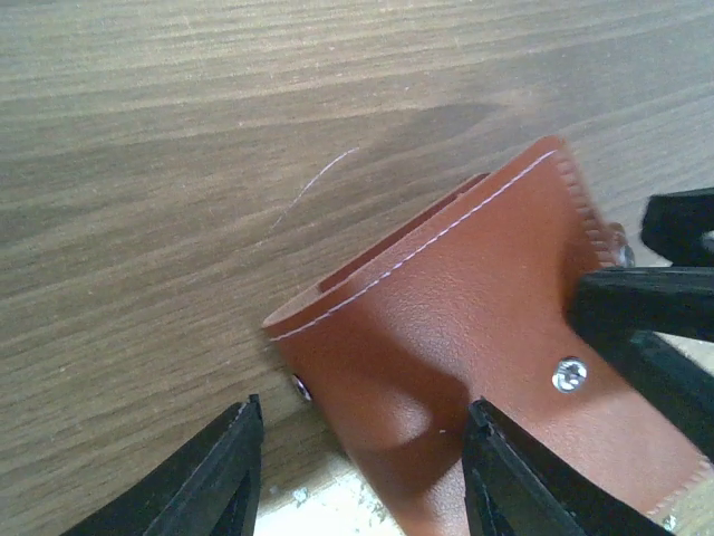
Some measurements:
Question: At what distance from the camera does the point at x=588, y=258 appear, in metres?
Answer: About 0.100m

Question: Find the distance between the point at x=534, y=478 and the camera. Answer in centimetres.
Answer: About 6.1cm

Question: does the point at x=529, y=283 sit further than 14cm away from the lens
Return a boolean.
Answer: False

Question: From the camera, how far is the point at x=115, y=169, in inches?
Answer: About 3.5in

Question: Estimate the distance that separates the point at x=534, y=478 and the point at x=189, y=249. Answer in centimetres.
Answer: About 7.7cm

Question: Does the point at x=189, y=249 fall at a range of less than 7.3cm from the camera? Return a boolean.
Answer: False

